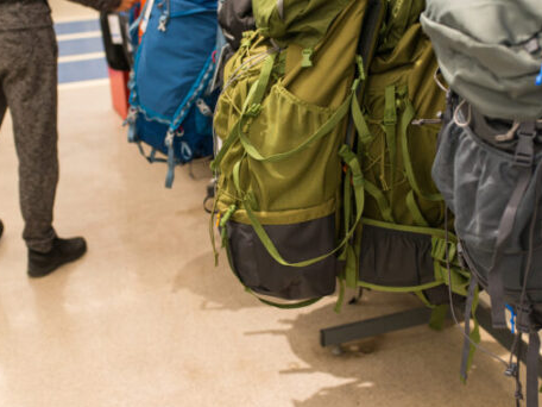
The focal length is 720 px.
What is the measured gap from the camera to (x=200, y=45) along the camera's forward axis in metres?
2.64

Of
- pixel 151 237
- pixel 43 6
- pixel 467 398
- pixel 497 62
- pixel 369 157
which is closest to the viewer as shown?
pixel 497 62

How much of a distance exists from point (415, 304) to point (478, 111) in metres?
1.54

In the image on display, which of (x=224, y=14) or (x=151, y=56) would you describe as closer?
(x=224, y=14)

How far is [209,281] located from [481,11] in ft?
6.54

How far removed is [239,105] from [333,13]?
36 centimetres

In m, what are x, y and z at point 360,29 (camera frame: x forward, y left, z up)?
(1.78, -0.22, 0.43)

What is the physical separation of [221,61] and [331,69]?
675 mm

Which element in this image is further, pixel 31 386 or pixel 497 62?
pixel 31 386

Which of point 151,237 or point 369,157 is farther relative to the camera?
point 151,237

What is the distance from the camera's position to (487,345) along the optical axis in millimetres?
2596

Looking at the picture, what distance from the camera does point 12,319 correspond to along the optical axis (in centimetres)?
285

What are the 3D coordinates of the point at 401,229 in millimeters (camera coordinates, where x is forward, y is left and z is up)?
(1943, -349, -68)

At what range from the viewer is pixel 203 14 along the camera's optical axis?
2605 millimetres

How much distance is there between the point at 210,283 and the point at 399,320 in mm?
826

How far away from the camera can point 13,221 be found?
359 cm

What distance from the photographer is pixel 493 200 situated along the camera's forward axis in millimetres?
1396

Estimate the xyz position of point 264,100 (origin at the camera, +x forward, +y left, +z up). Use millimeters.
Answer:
(1829, 16, 261)

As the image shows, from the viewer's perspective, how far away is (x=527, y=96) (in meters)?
1.29

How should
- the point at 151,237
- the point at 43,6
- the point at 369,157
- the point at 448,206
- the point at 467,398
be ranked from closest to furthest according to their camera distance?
the point at 448,206, the point at 369,157, the point at 467,398, the point at 43,6, the point at 151,237

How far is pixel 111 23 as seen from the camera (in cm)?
363

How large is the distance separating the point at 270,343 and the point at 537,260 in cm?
139

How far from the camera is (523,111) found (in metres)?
1.29
